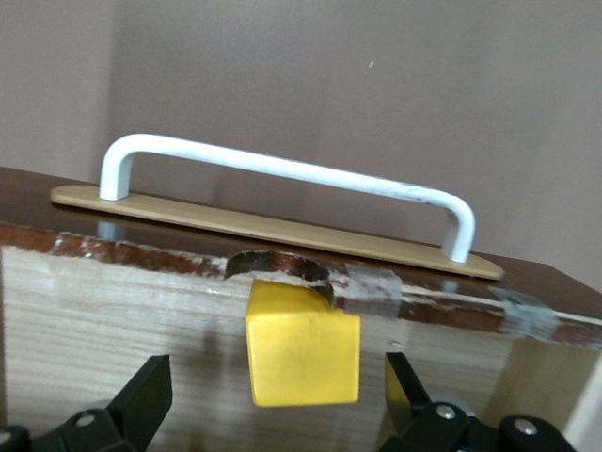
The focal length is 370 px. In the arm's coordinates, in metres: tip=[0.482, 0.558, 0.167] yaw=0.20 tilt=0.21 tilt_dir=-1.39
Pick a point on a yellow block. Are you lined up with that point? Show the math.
Yellow block: at (302, 341)
Going straight down, the gripper lands at: (279, 360)
Error right in the image ≈ 0.011 m
Error up in the image ≈ 0.017 m
Image right, in the arm's axes = (cos(yaw), sin(yaw)) = (cos(0.20), sin(0.20)) = (0.980, 0.199)
Image up, in the arm's axes = (-sin(yaw), cos(yaw)) = (-0.199, 0.980)
Move = error right × image right + error up × image up = 0.011 × (0.980, 0.199) + 0.017 × (-0.199, 0.980) = (0.007, 0.019) m
New position = tip + move = (0.482, 0.558) + (0.007, 0.019) = (0.489, 0.577) m
Distance to move = √(0.007² + 0.019²) = 0.02025 m
Lined up (within 0.02 m)? 0.02025 ≥ 0.02, so no
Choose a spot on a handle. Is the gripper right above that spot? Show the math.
Handle: at (118, 160)
Going straight down, the gripper lands at: (279, 360)
Error right in the image ≈ -0.065 m
Error up in the image ≈ 0.088 m
Image right, in the arm's axes = (cos(yaw), sin(yaw)) = (cos(0.20), sin(0.20)) = (0.980, 0.199)
Image up, in the arm's axes = (-sin(yaw), cos(yaw)) = (-0.199, 0.980)
Move = error right × image right + error up × image up = -0.065 × (0.980, 0.199) + 0.088 × (-0.199, 0.980) = (-0.081, 0.073) m
New position = tip + move = (0.482, 0.558) + (-0.081, 0.073) = (0.401, 0.631) m
Distance to move = √((-0.081)² + 0.073²) = 0.109 m
Lined up (within 0.02 m)? 0.109 ≥ 0.02, so no
